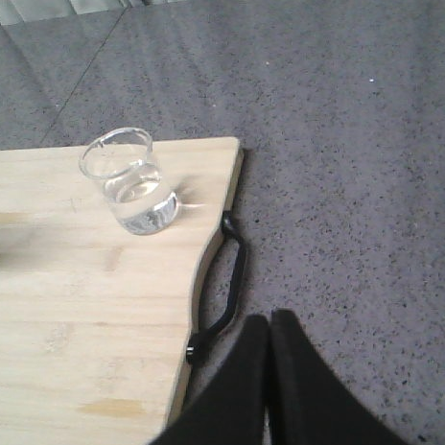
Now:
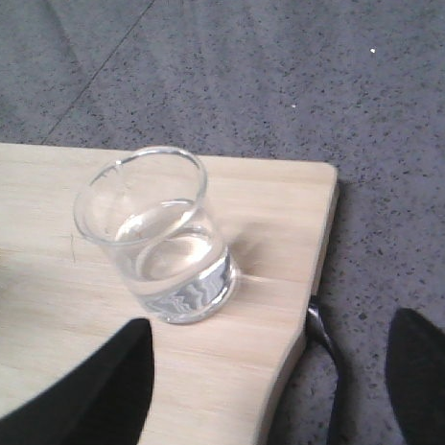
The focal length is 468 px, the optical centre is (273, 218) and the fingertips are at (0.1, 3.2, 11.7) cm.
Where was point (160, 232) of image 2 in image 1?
[130, 177]
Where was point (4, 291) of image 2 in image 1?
[31, 234]
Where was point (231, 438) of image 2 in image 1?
[179, 281]
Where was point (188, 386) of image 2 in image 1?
[153, 262]
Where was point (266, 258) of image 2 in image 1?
[196, 194]
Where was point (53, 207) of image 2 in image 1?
[55, 184]
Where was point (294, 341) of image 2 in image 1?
[214, 233]
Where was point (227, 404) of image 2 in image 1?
[176, 267]
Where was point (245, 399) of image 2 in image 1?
[186, 263]
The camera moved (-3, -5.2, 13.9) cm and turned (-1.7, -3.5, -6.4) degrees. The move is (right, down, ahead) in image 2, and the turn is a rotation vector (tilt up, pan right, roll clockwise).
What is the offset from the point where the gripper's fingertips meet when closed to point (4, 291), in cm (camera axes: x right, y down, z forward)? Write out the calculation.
Match in image 1: (31, 234)
Lens distortion: small
Without the rotation = (31, 234) rotated by (1.7, 3.5, 6.4) degrees = (67, 195)
Parallax in y = 195 - 291 = -96 px
Pixels from centre = 195 - 218 = -23 px
Depth = (focal length · move down - pixels from centre · move ahead) / parallax = (468 · (-5.2) - (-23) · 13.9) / (-96) = (-2433.6 - (-319.7)) / (-96) = -2113.9 / (-96) = 22.0 cm
Right of the camera ≈ -12.5 cm
Down from the camera ≈ 3.3 cm
From the fingertips = (right, down, depth) - fingertips = (-12.5, 3.3, 22.0) - (0.1, 3.2, 11.7) = (-12.6, 0.1, 10.3) cm
Is that point where the fingertips would close? no
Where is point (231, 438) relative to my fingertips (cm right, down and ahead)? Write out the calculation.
Match in image 1: (179, 281)
Lens distortion: small
Without the rotation = (179, 281) rotated by (1.7, 3.5, 6.4) degrees = (203, 257)
Parallax in y = 257 - 438 = -181 px
Pixels from centre = 257 - 218 = 39 px
Depth = (focal length · move down - pixels from centre · move ahead) / parallax = (468 · (-5.2) - 39 · 13.9) / (-181) = (-2433.6 - 542.1) / (-181) = -2975.7 / (-181) = 16.4 cm
Right of the camera = (x - centre x) · depth / focal length = (231 - 273) · 16.4 / 468 = -1.5 cm
Down from the camera = (y - centre y) · depth / focal length = (438 - 218) · 16.4 / 468 = 7.7 cm
From the fingertips = (right, down, depth) - fingertips = (-1.5, 7.7, 16.4) - (0.1, 3.2, 11.7) = (-1.6, 4.5, 4.7) cm
Is that point where the fingertips would close? no
